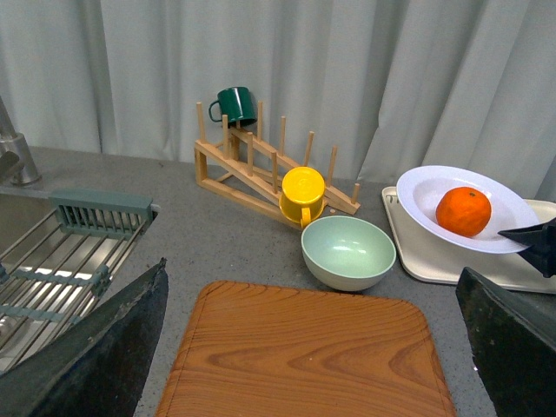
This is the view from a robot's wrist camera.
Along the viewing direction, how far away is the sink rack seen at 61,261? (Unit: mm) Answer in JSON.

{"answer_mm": 605}

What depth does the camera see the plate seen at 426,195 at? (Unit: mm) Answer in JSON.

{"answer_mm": 604}

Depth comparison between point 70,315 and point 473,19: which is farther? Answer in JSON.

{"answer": "point 473,19"}

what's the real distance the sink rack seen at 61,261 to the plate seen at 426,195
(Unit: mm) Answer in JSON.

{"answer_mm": 651}

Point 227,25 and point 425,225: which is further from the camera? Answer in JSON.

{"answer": "point 227,25"}

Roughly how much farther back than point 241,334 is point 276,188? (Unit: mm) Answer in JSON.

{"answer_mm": 207}

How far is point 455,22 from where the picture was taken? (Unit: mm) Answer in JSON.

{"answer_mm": 618}

